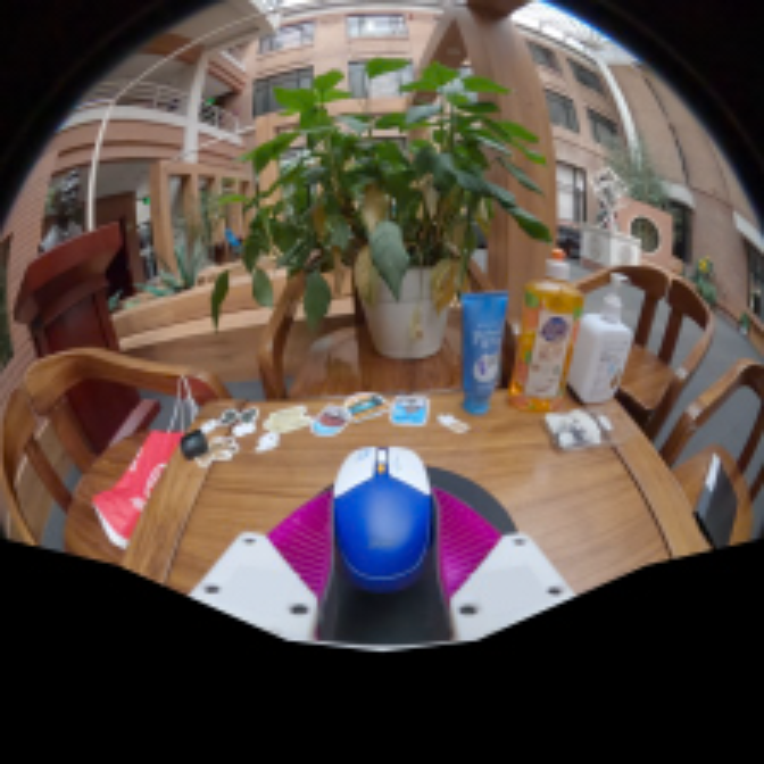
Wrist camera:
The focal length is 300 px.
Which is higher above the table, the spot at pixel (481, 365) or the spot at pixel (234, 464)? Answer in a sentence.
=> It's the spot at pixel (481, 365).
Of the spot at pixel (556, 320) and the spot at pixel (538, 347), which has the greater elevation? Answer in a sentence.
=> It's the spot at pixel (556, 320).
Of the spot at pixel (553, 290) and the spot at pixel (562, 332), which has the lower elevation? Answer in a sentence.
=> The spot at pixel (562, 332) is lower.
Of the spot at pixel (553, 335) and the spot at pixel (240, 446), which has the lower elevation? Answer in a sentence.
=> The spot at pixel (240, 446) is lower.
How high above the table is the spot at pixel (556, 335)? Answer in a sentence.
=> Its height is 119 mm.
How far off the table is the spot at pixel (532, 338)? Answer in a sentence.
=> It's 109 mm up.
